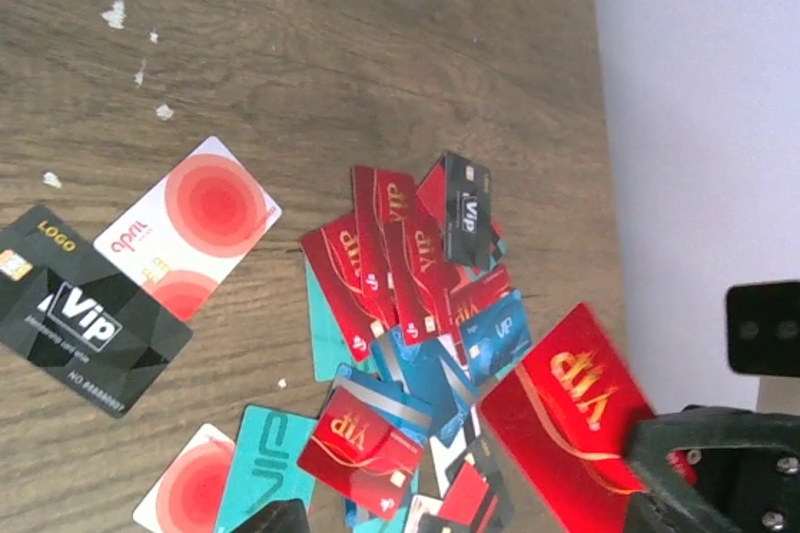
If I nudge the red circle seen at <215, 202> closer to the black credit card seen at <75, 314>, which way does it travel in the photo, left or right?
A. right
B. left
=> B. left
If the robot grabbed the red VIP card seen at <358, 453> when it meant to grab the red circle, did it err to the right or left?
A. left
B. right
=> B. right
Using a heat-style depth colormap where near is light and far is dark, would the black credit card seen at <75, 314> or the red VIP card seen at <358, 453> be the lighter patch? Choose the black credit card seen at <75, 314> or the red VIP card seen at <358, 453>.
A. the red VIP card
B. the black credit card
=> B. the black credit card
Excluding the object nearer the left edge of the view, which one remains, the black credit card seen at <75, 314> or the red VIP card seen at <358, 453>?
A. the red VIP card
B. the black credit card
=> A. the red VIP card
